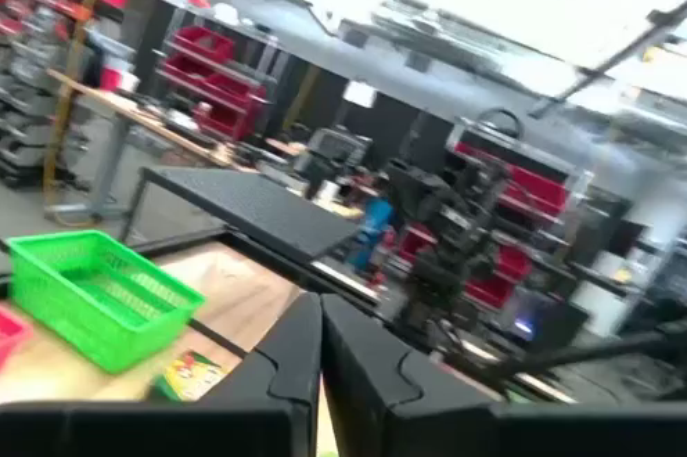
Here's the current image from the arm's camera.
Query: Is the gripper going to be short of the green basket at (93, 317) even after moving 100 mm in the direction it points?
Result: Yes.
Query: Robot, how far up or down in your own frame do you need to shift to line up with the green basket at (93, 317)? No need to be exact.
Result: Down 125 mm.
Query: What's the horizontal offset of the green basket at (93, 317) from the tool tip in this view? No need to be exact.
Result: Left 160 mm.
